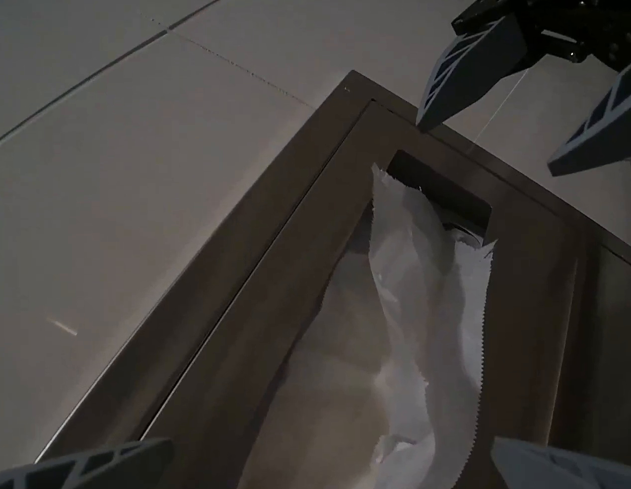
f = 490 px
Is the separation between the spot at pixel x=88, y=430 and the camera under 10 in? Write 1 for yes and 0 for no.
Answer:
1
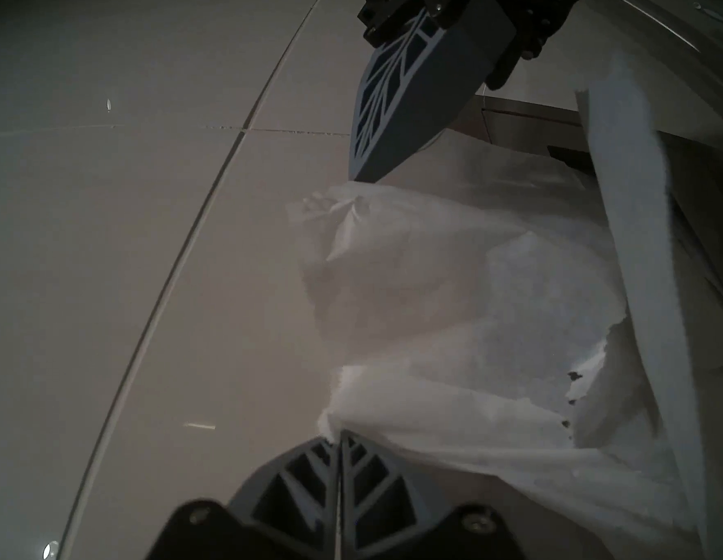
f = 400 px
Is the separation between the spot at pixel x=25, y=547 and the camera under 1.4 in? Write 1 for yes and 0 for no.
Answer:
0
